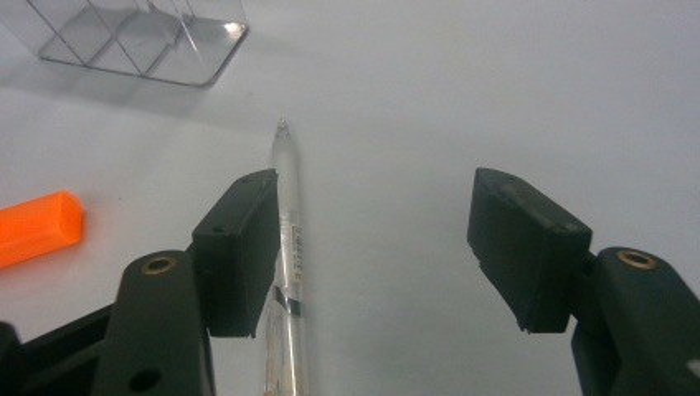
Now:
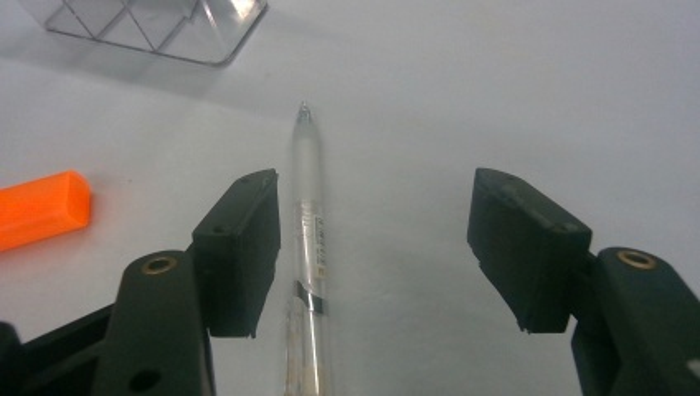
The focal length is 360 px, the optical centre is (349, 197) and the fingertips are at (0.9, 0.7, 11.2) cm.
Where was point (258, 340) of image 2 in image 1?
[252, 341]
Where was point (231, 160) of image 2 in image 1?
[216, 176]
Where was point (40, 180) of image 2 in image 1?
[34, 201]
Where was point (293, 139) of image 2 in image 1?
[272, 154]
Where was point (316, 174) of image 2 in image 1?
[294, 186]
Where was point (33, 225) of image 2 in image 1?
[28, 242]
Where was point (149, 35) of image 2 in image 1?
[136, 61]
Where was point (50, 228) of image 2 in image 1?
[44, 245]
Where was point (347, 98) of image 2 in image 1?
[324, 113]
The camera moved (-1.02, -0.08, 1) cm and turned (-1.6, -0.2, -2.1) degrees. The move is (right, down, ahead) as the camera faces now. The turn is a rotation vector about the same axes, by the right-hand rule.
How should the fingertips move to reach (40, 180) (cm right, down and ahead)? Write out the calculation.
Match in image 1: (34, 201)
Lens distortion: small
Without the rotation = (34, 201) rotated by (1.6, 0.2, 2.1) degrees = (36, 179)
Shift in x = 36 − 40 = -4 px, too small to triangulate
Estimated depth ≈ 14.3 cm
Right of the camera = (x − centre x) × depth / focal length = (40 − 349) × 14.3 / 360 = -12.3 cm
Down from the camera = (y − centre y) × depth / focal length = (180 − 197) × 14.3 / 360 = -0.7 cm
From the fingertips = (right, down, depth) − fingertips = (-12.3, -0.7, 14.3) − (0.9, 0.7, 11.2) = (-13.2, -1.4, 3.1) cm
Between the fingers? no
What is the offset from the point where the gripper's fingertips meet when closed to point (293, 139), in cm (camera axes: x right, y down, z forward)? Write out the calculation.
Match in image 1: (272, 154)
Lens distortion: small
Without the rotation = (272, 154) rotated by (1.6, 0.2, 2.1) degrees = (275, 141)
Shift in x = 275 − 293 = -18 px
Pixels from centre = 275 − 349 = -74 px
Depth = (focal length × move right − pixels from centre × move ahead) / shift = (360 × (-1.02) − (-74) × 1) / (-18) = (-367.2 − (-74)) / (-18) = -293.2 / (-18) = 16.3 cm
Right of the camera = (x − centre x) × depth / focal length = (293 − 349) × 16.3 / 360 = -2.5 cm
Down from the camera = (y − centre y) × depth / focal length = (139 − 197) × 16.3 / 360 = -2.6 cm
From the fingertips = (right, down, depth) − fingertips = (-2.5, -2.6, 16.3) − (0.9, 0.7, 11.2) = (-3.4, -3.3, 5.1) cm
Between the fingers? no
